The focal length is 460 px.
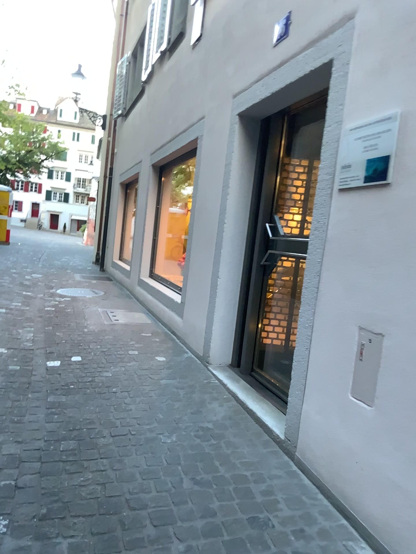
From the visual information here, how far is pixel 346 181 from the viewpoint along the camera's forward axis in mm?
2209

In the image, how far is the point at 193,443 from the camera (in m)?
2.48

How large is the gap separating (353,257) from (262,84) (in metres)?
1.74

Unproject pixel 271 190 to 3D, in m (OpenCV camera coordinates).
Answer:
(0.50, -0.63, 3.59)

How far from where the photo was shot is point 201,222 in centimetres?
433

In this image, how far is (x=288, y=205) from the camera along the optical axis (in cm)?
397

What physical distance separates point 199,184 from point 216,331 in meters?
1.52

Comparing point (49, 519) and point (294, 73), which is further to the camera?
point (294, 73)

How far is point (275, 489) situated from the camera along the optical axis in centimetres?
213

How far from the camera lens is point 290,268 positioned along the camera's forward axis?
380 cm

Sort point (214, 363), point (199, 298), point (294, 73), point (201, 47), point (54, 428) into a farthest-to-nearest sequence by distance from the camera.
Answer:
point (201, 47) → point (199, 298) → point (214, 363) → point (294, 73) → point (54, 428)

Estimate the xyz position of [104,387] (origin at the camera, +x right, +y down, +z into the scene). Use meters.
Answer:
(-0.71, 0.80, 3.16)

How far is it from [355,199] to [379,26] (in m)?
0.77

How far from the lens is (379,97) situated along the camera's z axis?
6.63ft

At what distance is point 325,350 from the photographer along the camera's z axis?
2258 millimetres

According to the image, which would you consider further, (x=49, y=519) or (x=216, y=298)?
(x=216, y=298)

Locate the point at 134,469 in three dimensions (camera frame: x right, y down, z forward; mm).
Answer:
(-345, 941, 2178)

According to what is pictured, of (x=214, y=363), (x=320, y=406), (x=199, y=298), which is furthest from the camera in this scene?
(x=199, y=298)

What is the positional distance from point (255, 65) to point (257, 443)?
2.63 m

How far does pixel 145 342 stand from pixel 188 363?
0.70 m

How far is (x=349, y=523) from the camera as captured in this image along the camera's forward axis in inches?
76.3

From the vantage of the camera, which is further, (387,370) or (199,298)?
(199,298)

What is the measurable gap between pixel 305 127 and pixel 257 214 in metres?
1.03
